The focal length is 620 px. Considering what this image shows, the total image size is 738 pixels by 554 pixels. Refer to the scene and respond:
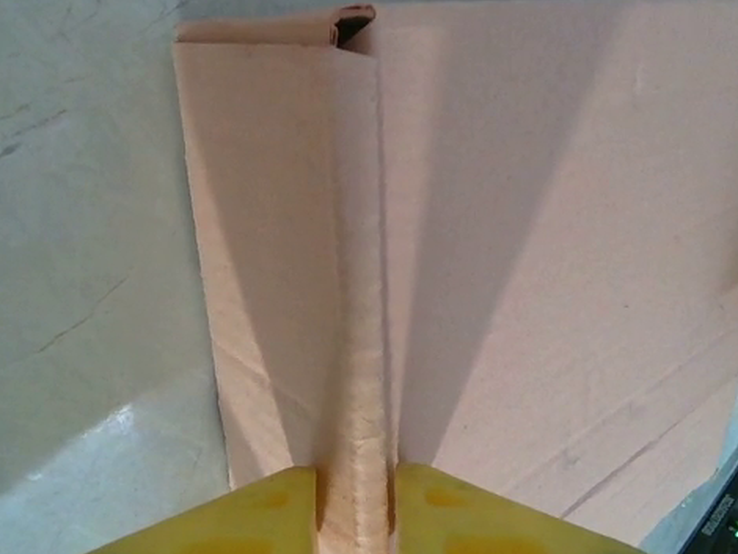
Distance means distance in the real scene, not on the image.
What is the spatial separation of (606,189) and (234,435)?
7.8 cm

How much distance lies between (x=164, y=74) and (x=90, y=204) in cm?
2.3

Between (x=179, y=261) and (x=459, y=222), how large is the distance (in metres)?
0.05

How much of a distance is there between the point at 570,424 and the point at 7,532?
9.9 centimetres

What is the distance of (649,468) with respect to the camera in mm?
158

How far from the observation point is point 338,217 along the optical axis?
71 millimetres

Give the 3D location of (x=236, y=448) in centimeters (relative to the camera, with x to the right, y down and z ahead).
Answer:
(-2.4, 3.1, 11.3)

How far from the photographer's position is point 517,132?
0.282ft

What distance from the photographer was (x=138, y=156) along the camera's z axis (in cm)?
9.2

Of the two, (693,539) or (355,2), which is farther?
(693,539)

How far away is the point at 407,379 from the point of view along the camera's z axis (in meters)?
0.09

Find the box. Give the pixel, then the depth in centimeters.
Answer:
(562,236), 10.0 centimeters

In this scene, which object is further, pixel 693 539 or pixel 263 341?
pixel 693 539

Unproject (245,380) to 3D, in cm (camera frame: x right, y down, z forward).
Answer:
(-2.0, 1.7, 10.0)

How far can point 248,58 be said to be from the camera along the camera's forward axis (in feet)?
0.25

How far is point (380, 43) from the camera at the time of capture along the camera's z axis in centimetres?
6.7

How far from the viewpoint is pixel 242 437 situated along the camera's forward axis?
0.11m
